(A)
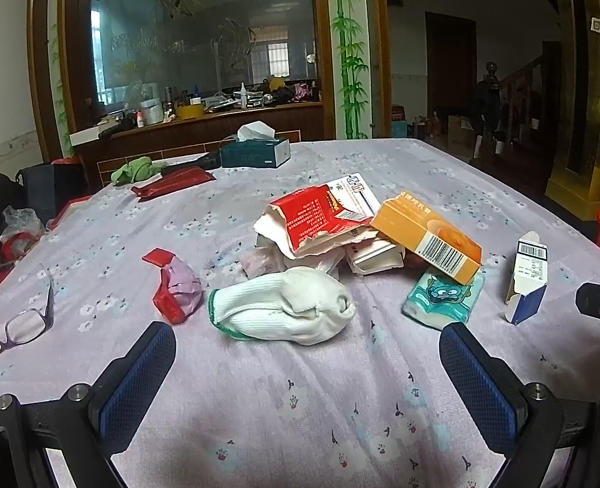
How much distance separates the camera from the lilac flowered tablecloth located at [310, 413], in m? roughly 0.176 m
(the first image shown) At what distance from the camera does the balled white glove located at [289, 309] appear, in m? roughly 0.212 m
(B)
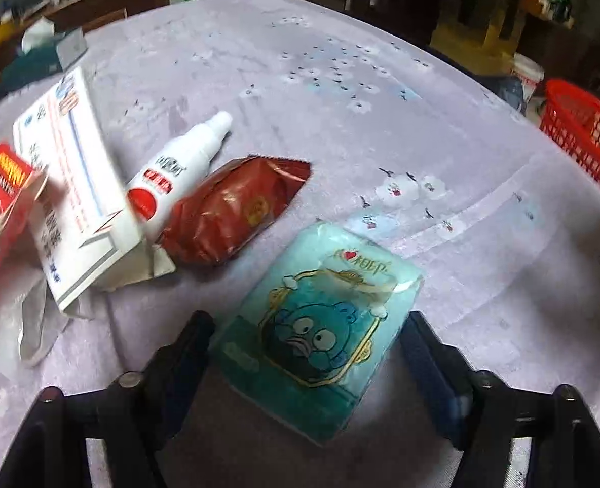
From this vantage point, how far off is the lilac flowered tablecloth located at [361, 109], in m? roughly 0.213 m
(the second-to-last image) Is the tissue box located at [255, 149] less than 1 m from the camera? yes
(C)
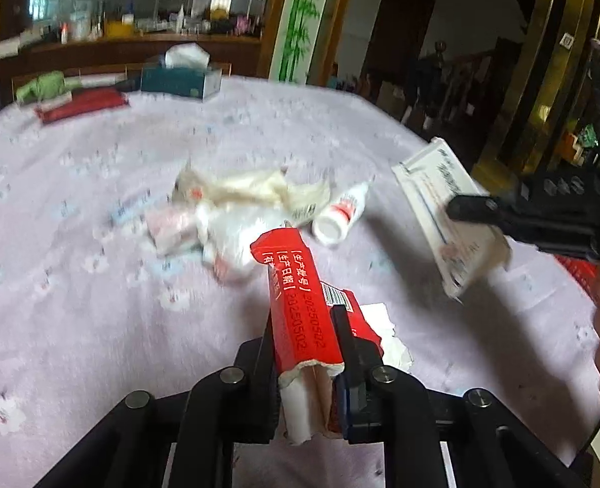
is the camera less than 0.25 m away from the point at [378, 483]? yes
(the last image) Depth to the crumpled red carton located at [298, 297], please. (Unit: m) roughly 0.097 m
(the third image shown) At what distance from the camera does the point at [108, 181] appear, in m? roughly 0.268 m
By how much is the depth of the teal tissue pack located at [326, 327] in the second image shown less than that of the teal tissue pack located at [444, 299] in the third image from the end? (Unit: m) 0.132 m
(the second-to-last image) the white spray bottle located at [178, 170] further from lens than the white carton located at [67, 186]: yes
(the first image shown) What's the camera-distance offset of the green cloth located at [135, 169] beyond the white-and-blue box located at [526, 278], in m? roughly 0.462 m
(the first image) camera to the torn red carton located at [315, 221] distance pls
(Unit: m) roughly 0.281 m
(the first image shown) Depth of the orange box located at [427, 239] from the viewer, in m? roughly 0.249 m
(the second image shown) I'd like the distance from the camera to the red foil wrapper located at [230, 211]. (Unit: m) roughly 0.121 m
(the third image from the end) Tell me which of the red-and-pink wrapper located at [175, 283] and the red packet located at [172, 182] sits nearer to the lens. the red-and-pink wrapper
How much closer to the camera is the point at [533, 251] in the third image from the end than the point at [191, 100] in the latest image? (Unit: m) 0.265 m
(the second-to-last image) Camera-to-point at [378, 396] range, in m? roughly 0.107 m
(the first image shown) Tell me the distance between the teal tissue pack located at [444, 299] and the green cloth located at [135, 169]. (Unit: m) roughly 0.720 m
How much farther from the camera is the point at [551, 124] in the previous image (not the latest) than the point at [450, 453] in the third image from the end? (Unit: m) 0.094 m
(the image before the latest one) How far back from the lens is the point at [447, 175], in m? roughly 0.174 m
